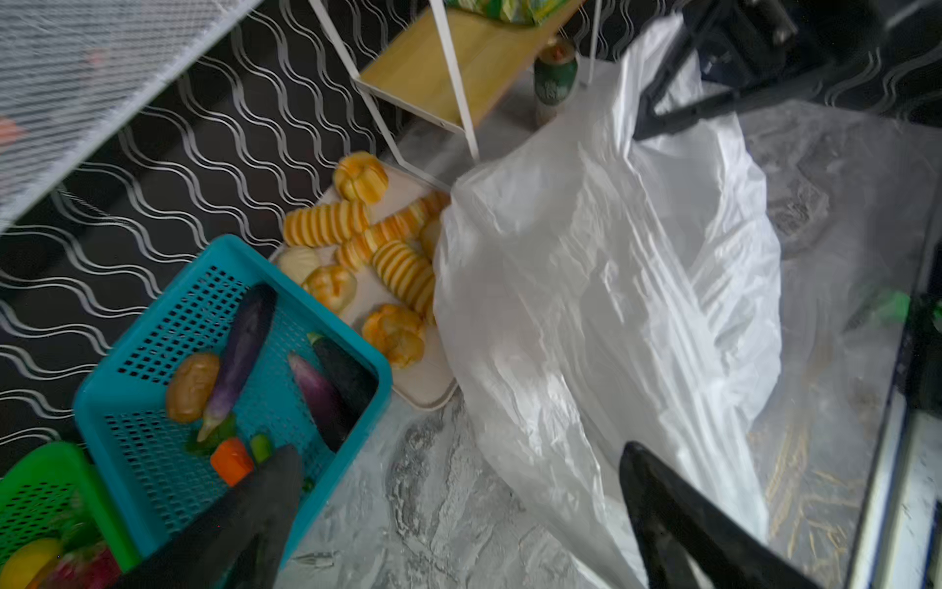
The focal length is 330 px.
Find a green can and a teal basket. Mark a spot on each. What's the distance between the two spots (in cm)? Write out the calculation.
Green can: at (554, 66), depth ≈ 45.2 cm
Teal basket: at (162, 483), depth ≈ 37.3 cm
Gap in the image plane ≈ 67.6 cm
Depth gap = 45.2 - 37.3 = 7.9 cm
Total distance = sqrt(gap in the image plane^2 + depth gap^2) = sqrt(67.6^2 + 7.9^2) = 68.1 cm
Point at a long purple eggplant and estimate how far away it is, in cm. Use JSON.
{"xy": [256, 307], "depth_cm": 47.9}
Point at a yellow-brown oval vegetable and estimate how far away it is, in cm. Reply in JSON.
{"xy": [194, 377], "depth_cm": 44.3}
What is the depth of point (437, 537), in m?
0.355
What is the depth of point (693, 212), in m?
0.176
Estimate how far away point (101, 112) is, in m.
0.241
